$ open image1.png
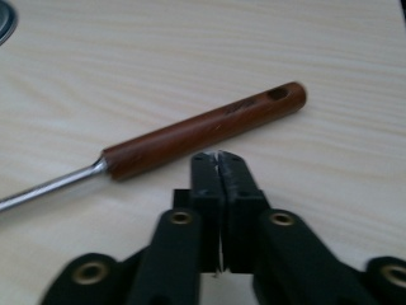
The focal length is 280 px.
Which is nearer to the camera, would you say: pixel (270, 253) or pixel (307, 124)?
pixel (270, 253)
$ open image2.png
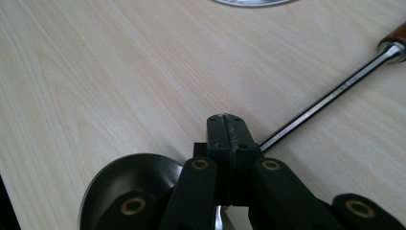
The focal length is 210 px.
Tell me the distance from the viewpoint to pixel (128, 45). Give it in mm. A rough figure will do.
approx. 166mm
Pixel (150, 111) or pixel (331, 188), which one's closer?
pixel (331, 188)
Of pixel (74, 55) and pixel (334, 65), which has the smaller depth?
pixel (334, 65)
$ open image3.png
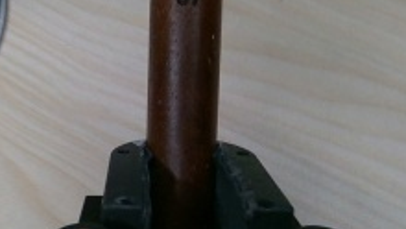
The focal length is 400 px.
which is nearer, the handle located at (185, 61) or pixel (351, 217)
the handle located at (185, 61)
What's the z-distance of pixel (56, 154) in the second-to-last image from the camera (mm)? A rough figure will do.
approx. 150mm
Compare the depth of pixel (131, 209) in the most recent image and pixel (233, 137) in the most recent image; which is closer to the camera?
pixel (131, 209) in the most recent image
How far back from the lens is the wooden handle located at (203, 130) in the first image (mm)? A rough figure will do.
approx. 149mm
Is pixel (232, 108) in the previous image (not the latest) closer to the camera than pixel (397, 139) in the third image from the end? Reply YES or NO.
YES
